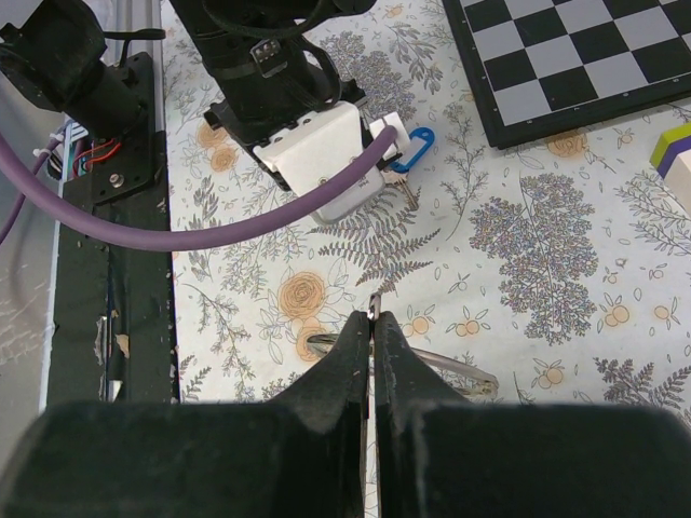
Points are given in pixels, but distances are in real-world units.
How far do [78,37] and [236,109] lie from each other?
23.3cm

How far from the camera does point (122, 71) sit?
54.7cm

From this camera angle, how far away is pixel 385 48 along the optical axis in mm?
456

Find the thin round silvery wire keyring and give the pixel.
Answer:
[452,375]

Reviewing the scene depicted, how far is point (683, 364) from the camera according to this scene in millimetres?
269

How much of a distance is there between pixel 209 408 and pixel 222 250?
1.293 ft

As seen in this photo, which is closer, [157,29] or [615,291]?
[615,291]

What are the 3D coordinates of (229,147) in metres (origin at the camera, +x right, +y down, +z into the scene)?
(-0.113, -0.109, 0.466)

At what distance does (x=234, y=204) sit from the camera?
1.422 feet

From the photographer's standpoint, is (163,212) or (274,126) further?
(163,212)

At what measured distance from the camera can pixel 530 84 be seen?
0.361 m

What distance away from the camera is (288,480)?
0.110 feet

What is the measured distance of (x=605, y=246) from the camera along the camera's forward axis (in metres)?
0.313

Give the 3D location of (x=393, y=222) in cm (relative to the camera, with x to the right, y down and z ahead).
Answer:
(3.9, -2.9, 37.3)

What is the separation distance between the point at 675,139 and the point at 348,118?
0.223m

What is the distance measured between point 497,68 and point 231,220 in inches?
10.34

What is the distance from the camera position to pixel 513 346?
0.306 meters

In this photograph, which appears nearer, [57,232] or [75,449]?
[75,449]
